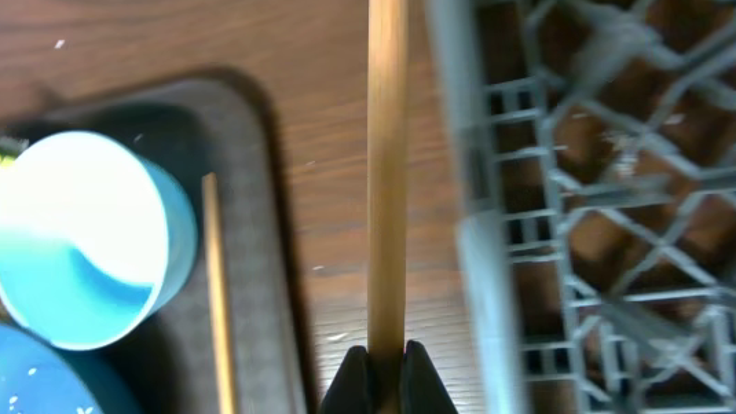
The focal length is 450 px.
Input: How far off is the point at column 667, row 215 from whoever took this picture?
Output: 21.8 cm.
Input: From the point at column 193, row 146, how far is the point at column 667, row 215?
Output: 27.1 cm.
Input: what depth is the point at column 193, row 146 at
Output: 28.4 cm.
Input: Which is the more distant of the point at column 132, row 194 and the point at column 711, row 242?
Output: The point at column 132, row 194.
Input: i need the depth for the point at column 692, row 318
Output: 20.8 cm.
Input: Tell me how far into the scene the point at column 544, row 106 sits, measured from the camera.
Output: 22.4 cm.
